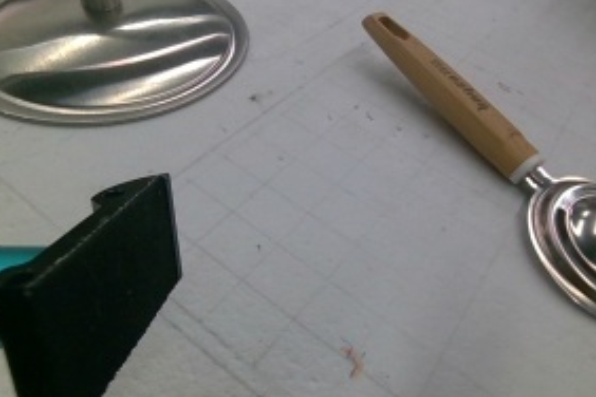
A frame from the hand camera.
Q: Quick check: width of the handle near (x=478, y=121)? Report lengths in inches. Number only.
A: 0.8
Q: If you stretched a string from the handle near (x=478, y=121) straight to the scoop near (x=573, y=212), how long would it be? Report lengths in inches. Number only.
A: 2.3
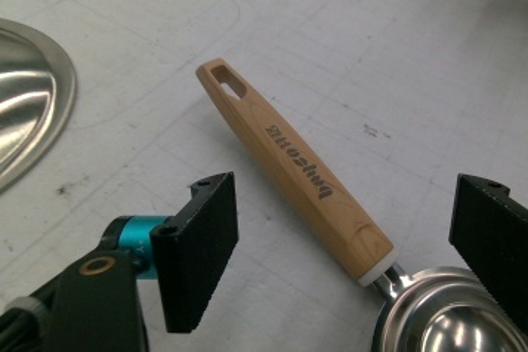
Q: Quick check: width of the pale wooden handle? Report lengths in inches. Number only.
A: 0.8
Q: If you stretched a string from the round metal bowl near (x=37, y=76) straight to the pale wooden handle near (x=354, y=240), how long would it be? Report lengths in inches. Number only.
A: 7.0
